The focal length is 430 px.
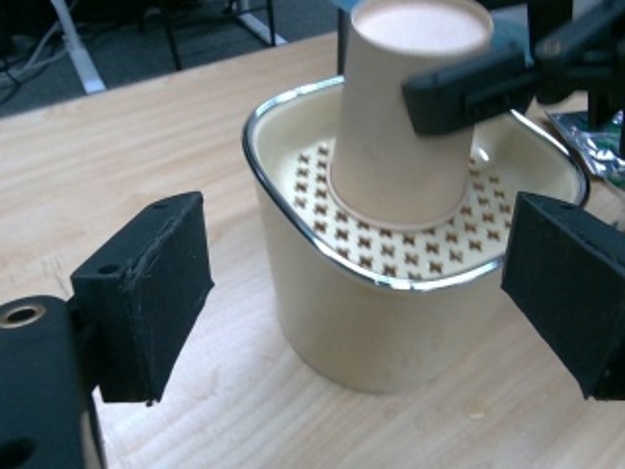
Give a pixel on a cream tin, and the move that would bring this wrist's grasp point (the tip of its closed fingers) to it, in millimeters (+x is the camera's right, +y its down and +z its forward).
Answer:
(358, 315), offset (10, 39, 75)

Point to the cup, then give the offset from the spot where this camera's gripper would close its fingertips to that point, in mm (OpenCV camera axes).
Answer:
(401, 118), offset (26, -43, 64)

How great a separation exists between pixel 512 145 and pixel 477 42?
0.089 meters

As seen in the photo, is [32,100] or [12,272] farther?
[32,100]

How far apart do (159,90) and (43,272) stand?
9.53 inches

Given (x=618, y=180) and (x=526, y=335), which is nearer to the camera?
(x=526, y=335)

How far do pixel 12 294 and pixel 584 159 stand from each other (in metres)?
0.485

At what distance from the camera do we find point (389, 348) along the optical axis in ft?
0.657

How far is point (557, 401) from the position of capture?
0.253m

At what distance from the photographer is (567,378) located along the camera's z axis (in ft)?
0.859

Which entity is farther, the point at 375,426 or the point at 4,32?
the point at 4,32

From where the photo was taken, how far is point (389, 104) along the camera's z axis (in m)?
0.169

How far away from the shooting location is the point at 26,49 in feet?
5.873

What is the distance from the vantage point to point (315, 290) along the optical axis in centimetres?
19.0

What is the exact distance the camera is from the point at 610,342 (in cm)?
6.3

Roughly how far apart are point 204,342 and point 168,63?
174.6cm

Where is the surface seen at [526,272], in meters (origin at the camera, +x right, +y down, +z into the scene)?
(0.045, 0.008, 0.086)

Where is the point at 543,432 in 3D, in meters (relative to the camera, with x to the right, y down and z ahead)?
(0.136, 0.116, 0.240)

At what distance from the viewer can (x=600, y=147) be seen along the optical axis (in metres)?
0.393
